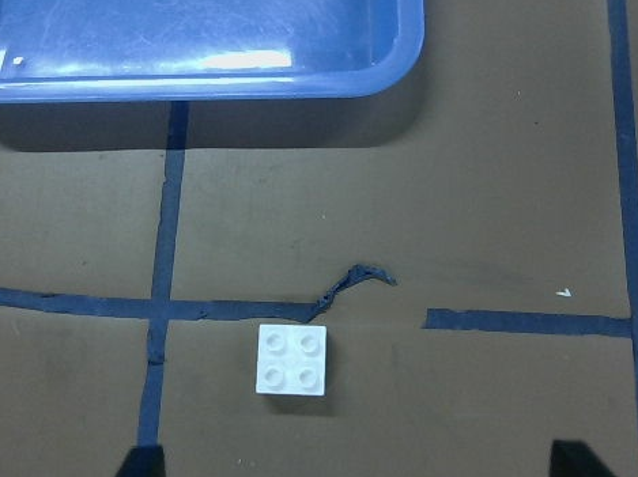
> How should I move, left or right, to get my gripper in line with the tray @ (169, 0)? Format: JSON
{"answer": "left"}
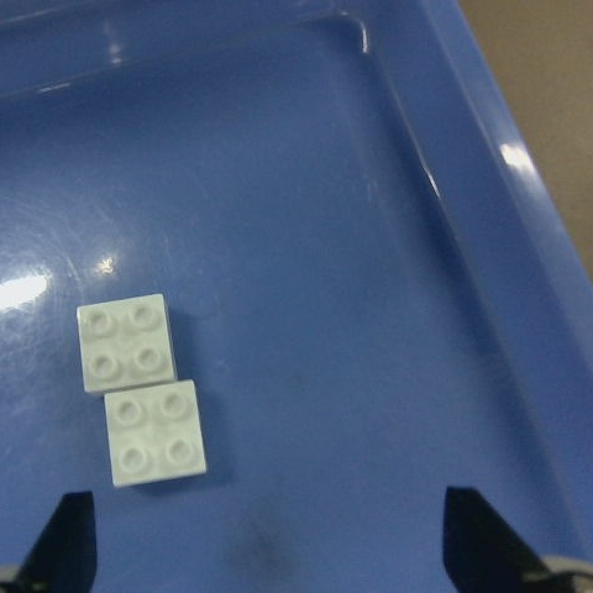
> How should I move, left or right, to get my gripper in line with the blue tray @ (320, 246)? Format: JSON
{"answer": "right"}
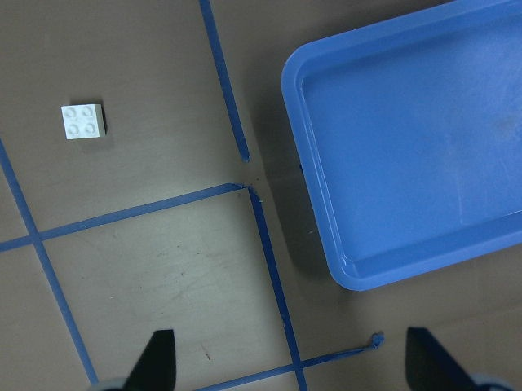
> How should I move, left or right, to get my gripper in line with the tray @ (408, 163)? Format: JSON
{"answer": "right"}
